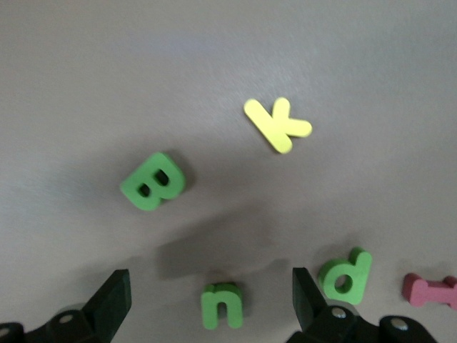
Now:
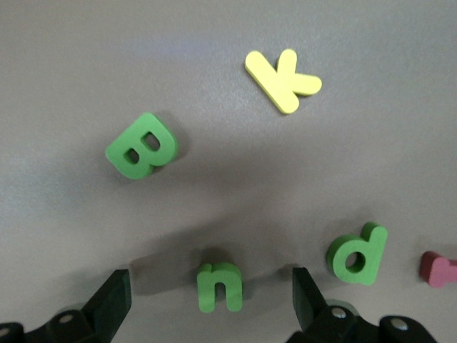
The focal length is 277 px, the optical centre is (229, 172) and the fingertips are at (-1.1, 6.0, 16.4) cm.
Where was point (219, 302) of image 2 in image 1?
[221, 320]
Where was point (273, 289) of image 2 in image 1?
[271, 307]
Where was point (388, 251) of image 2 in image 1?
[374, 273]
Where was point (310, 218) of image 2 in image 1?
[303, 243]
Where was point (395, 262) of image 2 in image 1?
[380, 283]
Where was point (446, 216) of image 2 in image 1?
[425, 241]
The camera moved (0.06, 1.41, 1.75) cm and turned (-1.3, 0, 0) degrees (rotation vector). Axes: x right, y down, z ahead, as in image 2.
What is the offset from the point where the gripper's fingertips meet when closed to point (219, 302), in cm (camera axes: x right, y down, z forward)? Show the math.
In image 1: (221, 320)
Lens distortion: small
With the camera's turn undone = (221, 320) rotated by (1.3, 0, 0) degrees = (221, 312)
Disparity in y = 312 − 302 = 10 px
Pixels from centre = 312 − 172 = 140 px
Depth = (focal length × move down − pixels from centre × move ahead) / disparity = (277 × 1.41 − 140 × 1.75) / 10 = (390.57 − 245) / 10 = 145.57 / 10 = 14.6 cm
Right of the camera = (x − centre x) × depth / focal length = (219 − 229) × 14.6 / 277 = -0.5 cm
Down from the camera = (y − centre y) × depth / focal length = (302 − 172) × 14.6 / 277 = 6.9 cm
Offset = (right, down, depth) − fingertips = (-0.5, 6.9, 14.6) − (-1.1, 6.0, 16.4) = (0.6, 0.9, -1.8) cm
Between the fingers? yes
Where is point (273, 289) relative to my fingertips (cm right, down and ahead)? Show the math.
In image 1: (271, 307)
Lens distortion: small, but the point shifts too little to triangulate reliably
Estimated depth ≈ 15.0 cm
Right of the camera = (x − centre x) × depth / focal length = (273 − 229) × 15.0 / 277 = 2.4 cm
Down from the camera = (y − centre y) × depth / focal length = (289 − 172) × 15.0 / 277 = 6.3 cm
Offset = (right, down, depth) − fingertips = (2.4, 6.3, 15.0) − (-1.1, 6.0, 16.4) = (3.5, 0.3, -1.4) cm
Between the fingers? maybe
